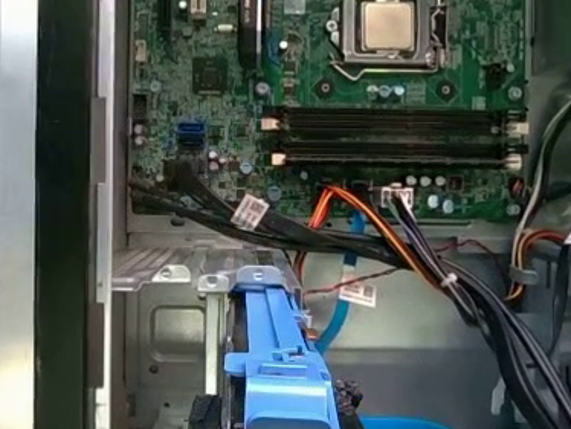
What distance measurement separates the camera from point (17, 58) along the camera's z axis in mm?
377

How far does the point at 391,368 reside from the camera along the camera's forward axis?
403 mm

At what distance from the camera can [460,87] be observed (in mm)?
378

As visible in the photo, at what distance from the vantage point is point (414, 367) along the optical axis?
0.40m

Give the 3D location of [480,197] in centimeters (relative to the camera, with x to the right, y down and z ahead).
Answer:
(12.0, -1.1, 38.4)

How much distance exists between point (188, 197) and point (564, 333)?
25.1cm

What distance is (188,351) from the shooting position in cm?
39.0

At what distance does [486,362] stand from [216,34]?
27.3 centimetres

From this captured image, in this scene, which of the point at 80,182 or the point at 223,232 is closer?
the point at 80,182

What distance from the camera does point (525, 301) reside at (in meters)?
0.37

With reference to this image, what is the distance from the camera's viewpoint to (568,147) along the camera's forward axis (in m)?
0.39

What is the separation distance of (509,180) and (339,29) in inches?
5.51

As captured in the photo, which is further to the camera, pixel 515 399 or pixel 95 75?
pixel 515 399

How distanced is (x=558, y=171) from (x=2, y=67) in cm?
36.3

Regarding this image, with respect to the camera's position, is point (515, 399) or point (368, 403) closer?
point (515, 399)

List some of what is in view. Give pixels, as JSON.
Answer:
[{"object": "cables", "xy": [474, 287]}]

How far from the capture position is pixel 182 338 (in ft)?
1.28

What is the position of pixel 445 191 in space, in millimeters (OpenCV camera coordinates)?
(97, -14, 379)
